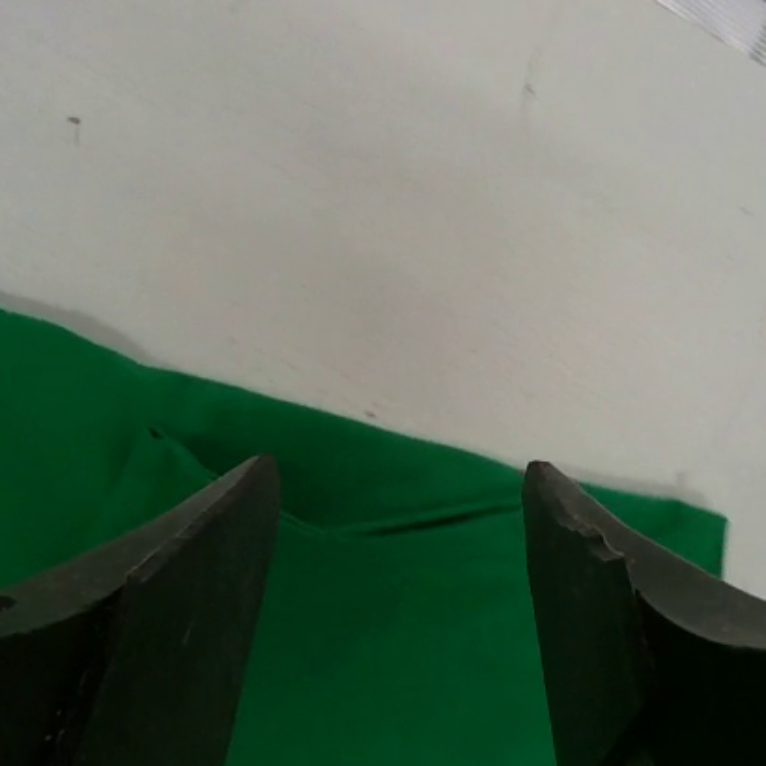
the green cloth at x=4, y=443 left-right offset from the gripper axis = Left 13.6 centimetres
end effector approach offset of the green cloth = 5.8 centimetres
